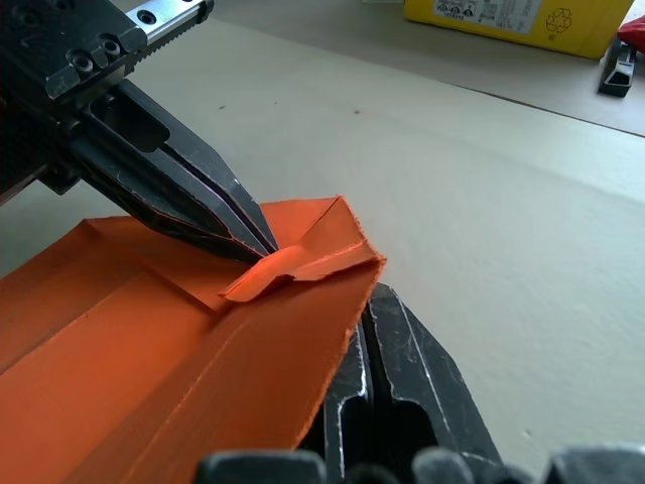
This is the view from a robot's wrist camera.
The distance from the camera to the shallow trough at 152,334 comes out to 13.0 centimeters.
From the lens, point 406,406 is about 6.1 centimeters away.
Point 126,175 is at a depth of 11.9 centimeters.
